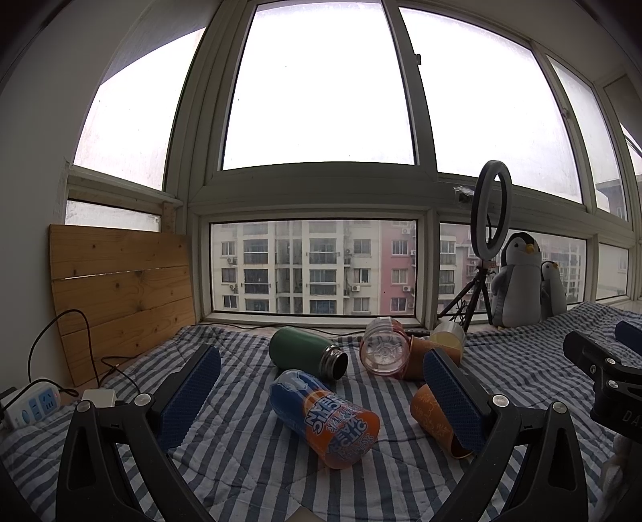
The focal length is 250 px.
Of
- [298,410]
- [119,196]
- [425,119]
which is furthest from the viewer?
[425,119]

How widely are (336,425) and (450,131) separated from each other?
86.1 centimetres

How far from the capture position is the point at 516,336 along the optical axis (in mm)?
460

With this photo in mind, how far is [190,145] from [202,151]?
0.175 feet

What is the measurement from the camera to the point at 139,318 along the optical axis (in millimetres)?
433

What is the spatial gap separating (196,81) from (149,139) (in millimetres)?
317

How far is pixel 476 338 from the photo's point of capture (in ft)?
1.593

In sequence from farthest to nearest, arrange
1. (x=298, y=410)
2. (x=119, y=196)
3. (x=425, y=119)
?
(x=425, y=119), (x=119, y=196), (x=298, y=410)

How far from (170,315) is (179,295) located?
0.225 feet

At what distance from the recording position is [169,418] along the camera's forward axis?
0.198ft

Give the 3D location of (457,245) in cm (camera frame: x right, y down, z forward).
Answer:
(41.4, -8.5, 67.3)

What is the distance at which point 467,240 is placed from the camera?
66.8 centimetres

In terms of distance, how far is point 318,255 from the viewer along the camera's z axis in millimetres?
715

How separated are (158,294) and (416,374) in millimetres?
584

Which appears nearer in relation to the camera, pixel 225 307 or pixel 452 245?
pixel 452 245

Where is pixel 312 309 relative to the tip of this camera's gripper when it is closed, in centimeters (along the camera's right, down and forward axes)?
(-2.8, 7.4, 60.2)

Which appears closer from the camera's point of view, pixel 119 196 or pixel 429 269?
pixel 119 196

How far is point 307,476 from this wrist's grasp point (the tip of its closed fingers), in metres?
0.157

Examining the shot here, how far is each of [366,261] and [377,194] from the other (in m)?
0.196

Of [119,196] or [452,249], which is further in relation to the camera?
[452,249]

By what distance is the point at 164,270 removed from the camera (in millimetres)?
542

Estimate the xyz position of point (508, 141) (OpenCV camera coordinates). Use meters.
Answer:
(0.696, -0.488, 0.625)

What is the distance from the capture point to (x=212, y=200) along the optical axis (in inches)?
25.97

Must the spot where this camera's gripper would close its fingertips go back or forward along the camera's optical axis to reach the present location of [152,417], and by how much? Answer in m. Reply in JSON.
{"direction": "back", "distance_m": 0.075}

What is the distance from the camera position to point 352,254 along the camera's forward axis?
0.707 meters

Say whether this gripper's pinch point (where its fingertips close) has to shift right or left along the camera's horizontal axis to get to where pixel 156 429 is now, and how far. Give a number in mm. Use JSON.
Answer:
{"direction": "left", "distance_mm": 54}

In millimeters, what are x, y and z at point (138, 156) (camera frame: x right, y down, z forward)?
(-495, -313, 470)
